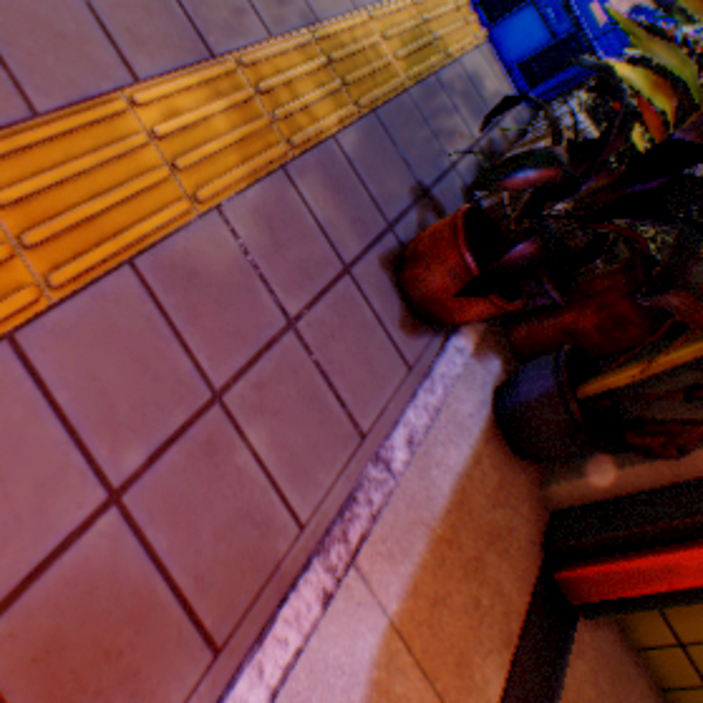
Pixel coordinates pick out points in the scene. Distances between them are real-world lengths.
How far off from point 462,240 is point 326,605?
40.2 inches

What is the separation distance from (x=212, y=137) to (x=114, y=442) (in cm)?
87

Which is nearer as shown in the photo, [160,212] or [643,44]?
[160,212]

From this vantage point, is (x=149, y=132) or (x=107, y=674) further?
(x=149, y=132)

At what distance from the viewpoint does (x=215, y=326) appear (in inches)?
67.8

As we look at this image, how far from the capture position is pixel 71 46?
5.39ft

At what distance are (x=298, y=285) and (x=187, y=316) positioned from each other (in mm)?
417

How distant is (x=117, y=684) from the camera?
1281 millimetres

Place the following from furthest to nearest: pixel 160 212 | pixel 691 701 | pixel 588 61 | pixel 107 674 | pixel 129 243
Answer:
pixel 691 701 → pixel 588 61 → pixel 160 212 → pixel 129 243 → pixel 107 674

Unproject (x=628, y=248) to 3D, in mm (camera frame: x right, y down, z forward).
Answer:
(1095, -443, 3445)

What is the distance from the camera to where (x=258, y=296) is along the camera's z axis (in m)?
1.87

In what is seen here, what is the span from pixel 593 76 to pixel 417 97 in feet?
4.80

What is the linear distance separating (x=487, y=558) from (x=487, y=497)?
0.58 feet

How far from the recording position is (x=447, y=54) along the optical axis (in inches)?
135

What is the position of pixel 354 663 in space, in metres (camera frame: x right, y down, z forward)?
(-0.01, 0.61, 1.73)

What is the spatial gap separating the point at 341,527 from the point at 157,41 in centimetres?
124

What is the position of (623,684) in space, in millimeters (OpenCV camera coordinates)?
(755, 936, 2617)

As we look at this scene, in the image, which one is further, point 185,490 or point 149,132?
point 149,132

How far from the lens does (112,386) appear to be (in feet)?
4.75

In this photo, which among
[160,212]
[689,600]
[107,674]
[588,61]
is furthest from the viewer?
[689,600]

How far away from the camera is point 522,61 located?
3937 millimetres

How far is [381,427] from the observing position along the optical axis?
2.09 metres

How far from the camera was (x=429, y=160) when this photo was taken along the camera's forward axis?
2.91 m
